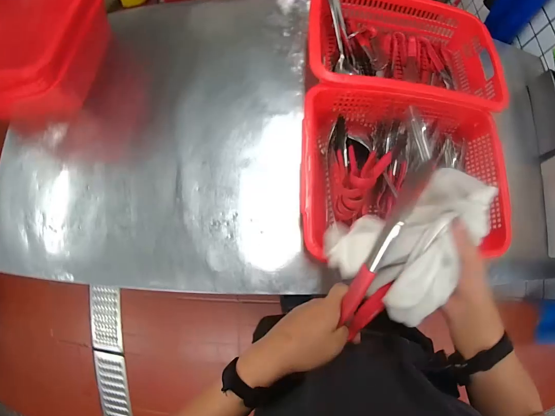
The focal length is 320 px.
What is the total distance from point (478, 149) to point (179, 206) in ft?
2.25

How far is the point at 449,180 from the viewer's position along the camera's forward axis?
1.120ft

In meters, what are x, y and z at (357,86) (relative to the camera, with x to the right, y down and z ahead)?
(0.149, -0.240, 0.572)

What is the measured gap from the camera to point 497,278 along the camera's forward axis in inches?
24.49

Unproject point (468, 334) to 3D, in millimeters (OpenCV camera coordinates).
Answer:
(214, 144, 291)

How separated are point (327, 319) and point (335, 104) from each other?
1.456 ft

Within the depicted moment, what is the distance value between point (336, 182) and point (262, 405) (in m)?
0.40

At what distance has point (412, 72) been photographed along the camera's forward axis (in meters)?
0.67

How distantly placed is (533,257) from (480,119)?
0.39m

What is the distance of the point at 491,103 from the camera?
0.58 m

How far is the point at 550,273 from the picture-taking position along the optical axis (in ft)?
2.10

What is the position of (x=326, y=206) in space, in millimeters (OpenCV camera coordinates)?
(87, -2, 557)

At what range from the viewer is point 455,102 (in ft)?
1.91

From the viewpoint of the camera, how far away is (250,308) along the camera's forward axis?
1.36 m

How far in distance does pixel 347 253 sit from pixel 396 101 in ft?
1.34

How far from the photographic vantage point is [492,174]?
0.59 m

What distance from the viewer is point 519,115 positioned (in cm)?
74.5
